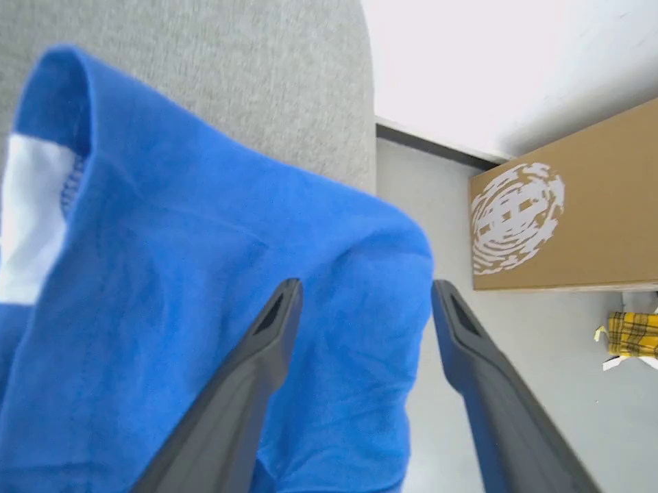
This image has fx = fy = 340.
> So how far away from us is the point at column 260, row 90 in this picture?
171 millimeters
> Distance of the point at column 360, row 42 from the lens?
214 millimeters
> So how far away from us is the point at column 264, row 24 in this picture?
179 millimeters
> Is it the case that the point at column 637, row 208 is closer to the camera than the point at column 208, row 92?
Nope
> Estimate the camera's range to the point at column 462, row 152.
728 millimeters
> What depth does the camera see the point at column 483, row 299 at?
664 millimeters
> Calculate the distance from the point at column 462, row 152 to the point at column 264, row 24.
648 millimeters
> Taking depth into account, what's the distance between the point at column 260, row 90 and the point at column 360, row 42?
87 millimeters
